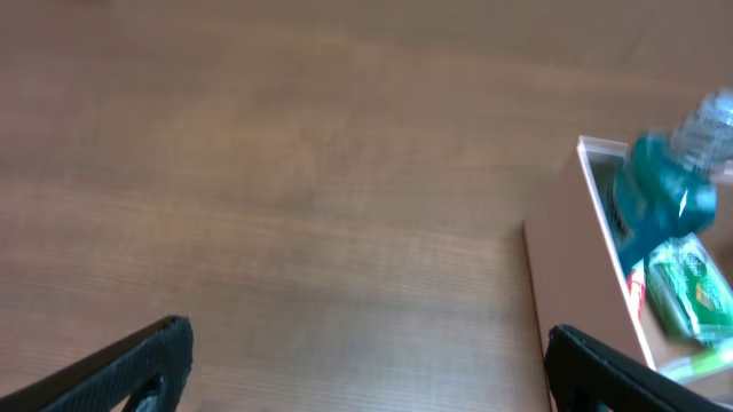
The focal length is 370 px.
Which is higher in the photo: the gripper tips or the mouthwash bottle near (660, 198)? The mouthwash bottle near (660, 198)
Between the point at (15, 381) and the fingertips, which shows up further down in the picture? The point at (15, 381)
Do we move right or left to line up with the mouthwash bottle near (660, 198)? Right
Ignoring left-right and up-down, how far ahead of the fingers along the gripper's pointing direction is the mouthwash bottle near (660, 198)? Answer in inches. 5.1 in
